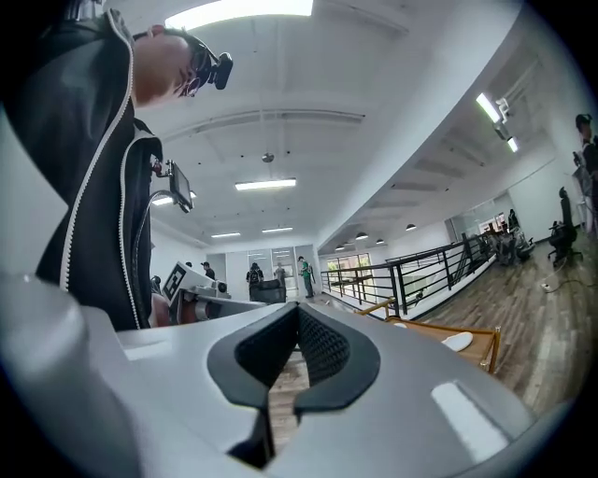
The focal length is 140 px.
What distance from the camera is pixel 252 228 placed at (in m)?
6.362

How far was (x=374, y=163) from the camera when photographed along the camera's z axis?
200.6 centimetres

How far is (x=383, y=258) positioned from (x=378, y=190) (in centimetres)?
689.9

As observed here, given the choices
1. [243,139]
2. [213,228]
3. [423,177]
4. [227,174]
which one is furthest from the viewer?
[213,228]

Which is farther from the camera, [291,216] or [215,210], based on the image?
[291,216]

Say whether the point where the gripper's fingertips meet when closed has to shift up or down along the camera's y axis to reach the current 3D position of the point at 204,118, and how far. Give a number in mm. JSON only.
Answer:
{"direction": "up", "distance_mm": 1794}

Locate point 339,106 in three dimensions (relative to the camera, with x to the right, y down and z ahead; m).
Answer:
(0.621, -1.977, 1.751)

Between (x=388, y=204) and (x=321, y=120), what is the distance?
5.363 metres

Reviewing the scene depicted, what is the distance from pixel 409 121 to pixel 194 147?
3.550 meters

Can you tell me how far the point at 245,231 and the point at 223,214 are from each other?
1.440 meters

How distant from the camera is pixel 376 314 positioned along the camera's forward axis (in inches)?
86.86

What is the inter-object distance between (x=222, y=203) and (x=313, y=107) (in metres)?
3.930

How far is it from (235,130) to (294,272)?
5.448m

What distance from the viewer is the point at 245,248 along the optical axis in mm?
6099

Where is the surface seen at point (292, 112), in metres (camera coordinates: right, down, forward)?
(-0.114, -1.839, 1.788)

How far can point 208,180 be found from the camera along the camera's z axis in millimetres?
3227

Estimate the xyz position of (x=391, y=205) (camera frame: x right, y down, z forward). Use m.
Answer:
(4.218, -1.212, 5.858)

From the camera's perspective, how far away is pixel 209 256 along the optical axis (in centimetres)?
575.2

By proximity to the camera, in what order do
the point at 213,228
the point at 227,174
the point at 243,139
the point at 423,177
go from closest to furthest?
the point at 243,139
the point at 227,174
the point at 423,177
the point at 213,228

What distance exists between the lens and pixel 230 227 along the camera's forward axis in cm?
623.4

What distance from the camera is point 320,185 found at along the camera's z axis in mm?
4172

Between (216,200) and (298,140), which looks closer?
(298,140)

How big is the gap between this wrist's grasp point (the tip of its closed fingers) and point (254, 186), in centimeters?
276.9

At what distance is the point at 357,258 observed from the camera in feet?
24.413

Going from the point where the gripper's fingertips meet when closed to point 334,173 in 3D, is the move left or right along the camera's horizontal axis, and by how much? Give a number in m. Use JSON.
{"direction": "right", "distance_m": 0.967}

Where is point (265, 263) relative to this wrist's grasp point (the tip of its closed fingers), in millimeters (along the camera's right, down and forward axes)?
(-1522, 1362, 5967)
